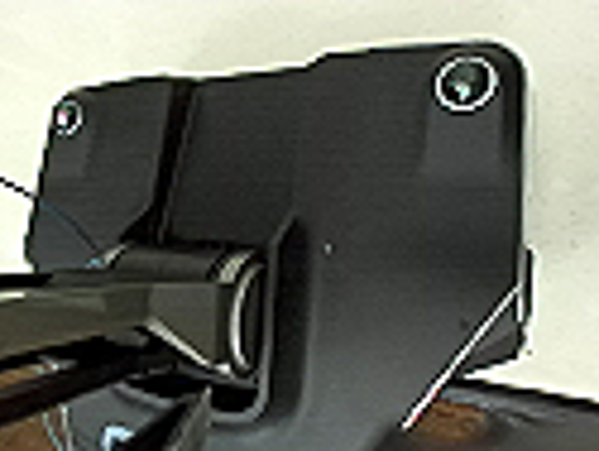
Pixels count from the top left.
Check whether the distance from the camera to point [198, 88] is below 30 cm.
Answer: No
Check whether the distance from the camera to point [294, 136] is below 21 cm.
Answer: No
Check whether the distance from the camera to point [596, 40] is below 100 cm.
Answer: Yes
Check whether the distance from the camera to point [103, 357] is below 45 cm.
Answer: Yes
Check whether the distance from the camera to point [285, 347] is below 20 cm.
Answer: No
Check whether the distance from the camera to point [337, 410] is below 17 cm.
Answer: No
